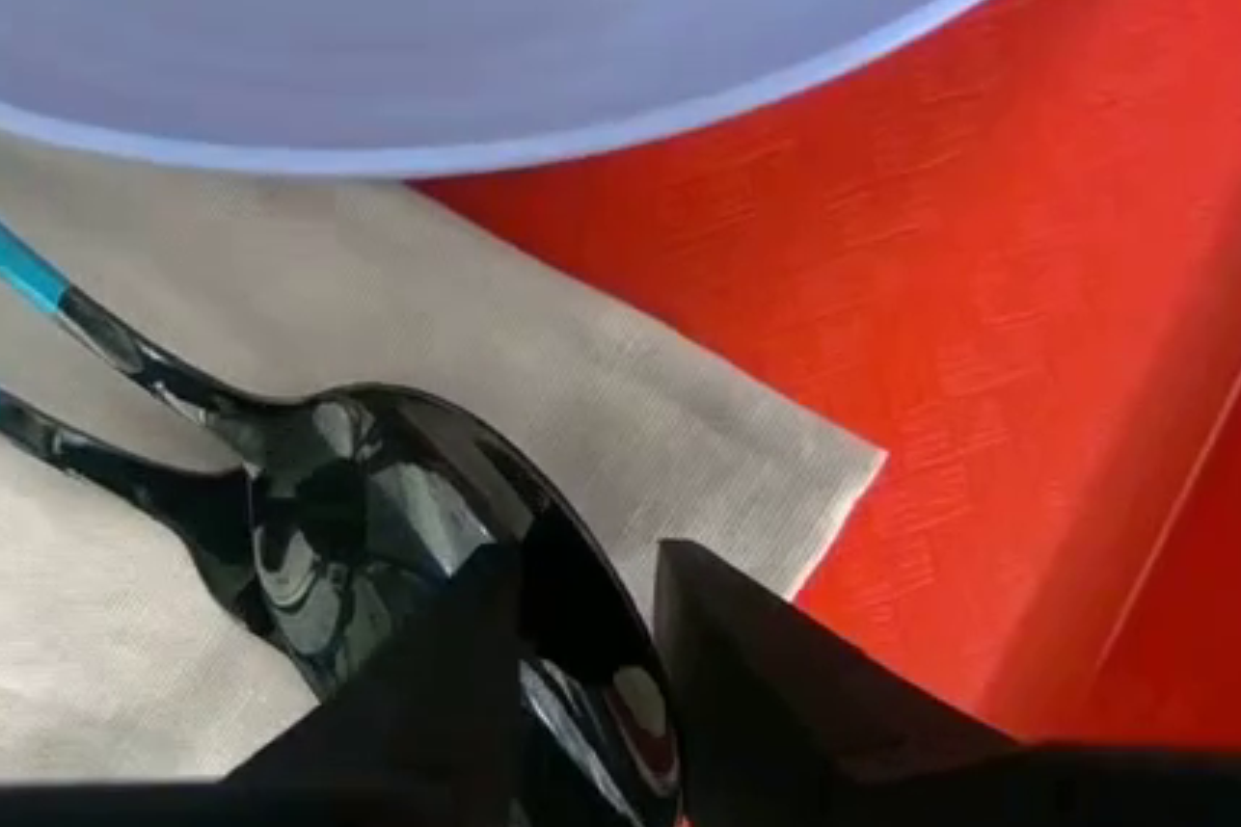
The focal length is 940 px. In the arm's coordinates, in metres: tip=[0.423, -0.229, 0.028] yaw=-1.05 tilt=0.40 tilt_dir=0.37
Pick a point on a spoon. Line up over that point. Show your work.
Spoon: pixel (389, 478)
Where the gripper would land: (581, 577)
Gap right in the picture ~ -0.022 m
Gap up in the picture ~ 0.012 m
Picture right, in the arm's axes = (cos(yaw), sin(yaw)) = (cos(-1.05), sin(-1.05)) = (0.498, -0.867)
Picture up, in the arm's axes = (-sin(yaw), cos(yaw)) = (0.867, 0.498)
Move = gap right * picture right + gap up * picture up = -0.022 * (0.498, -0.867) + 0.012 * (0.867, 0.498) = (-0.001, 0.025) m
New position = tip + move = (0.423, -0.229) + (-0.001, 0.025) = (0.422, -0.204) m
Distance to move = sqrt((-0.001)**2 + 0.025**2) = 0.025 m
Lined up to begin with (within 0.02 m)? 0.025 >= 0.02, so no
